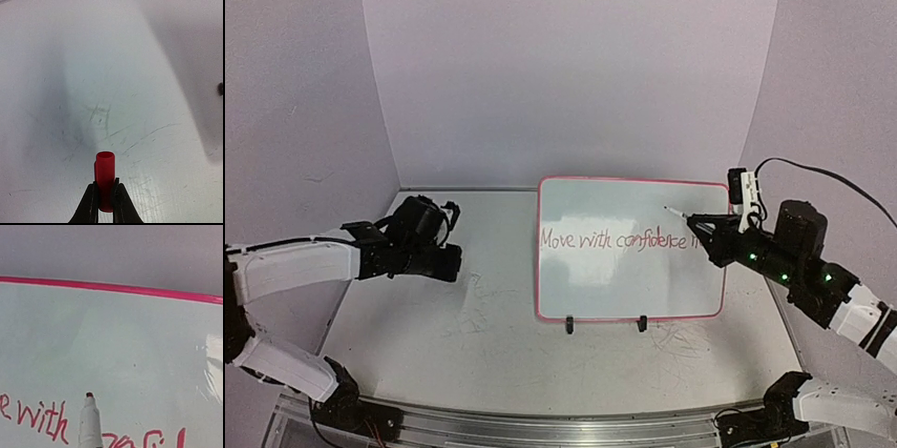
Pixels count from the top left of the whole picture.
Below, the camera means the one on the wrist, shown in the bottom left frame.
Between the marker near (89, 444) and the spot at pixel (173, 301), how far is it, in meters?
0.143

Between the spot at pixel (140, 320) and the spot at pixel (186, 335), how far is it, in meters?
0.037

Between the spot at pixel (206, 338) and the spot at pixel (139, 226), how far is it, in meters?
0.470

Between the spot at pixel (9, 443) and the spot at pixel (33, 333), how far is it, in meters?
0.123

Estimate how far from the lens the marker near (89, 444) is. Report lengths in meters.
0.112

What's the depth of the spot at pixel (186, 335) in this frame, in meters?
0.228

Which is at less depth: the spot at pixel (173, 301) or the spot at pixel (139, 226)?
spot at pixel (173, 301)

